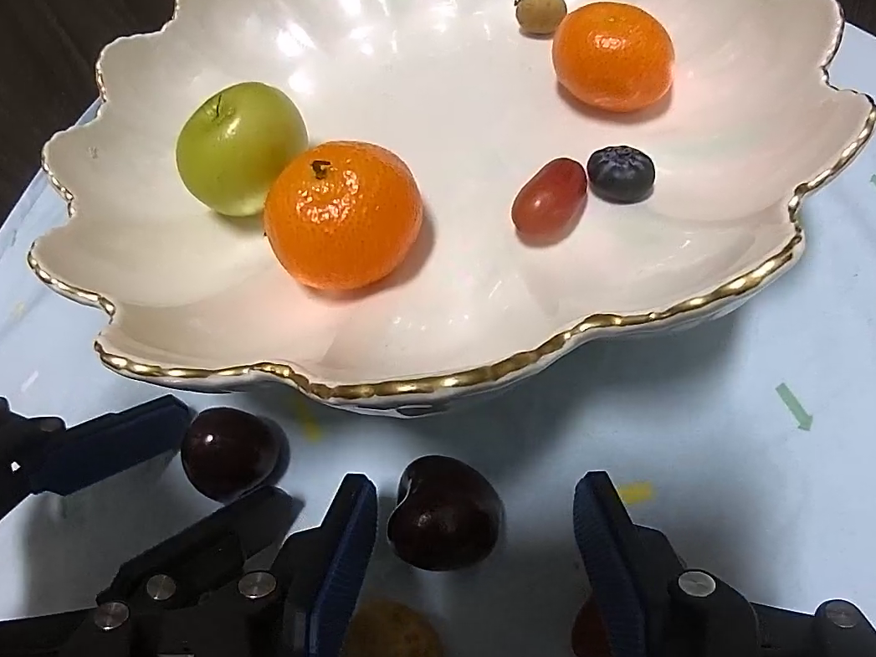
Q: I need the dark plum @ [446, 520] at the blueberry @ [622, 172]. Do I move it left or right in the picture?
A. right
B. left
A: A
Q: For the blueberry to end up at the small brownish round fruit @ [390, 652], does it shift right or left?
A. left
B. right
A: A
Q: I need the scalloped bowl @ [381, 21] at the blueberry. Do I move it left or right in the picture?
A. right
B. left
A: A
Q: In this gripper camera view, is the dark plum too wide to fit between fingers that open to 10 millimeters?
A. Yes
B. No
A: A
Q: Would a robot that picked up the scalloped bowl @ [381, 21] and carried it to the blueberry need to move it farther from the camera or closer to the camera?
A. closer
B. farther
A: A
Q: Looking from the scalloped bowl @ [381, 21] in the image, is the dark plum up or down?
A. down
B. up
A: A
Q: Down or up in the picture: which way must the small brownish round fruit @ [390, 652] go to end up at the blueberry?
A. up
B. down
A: A
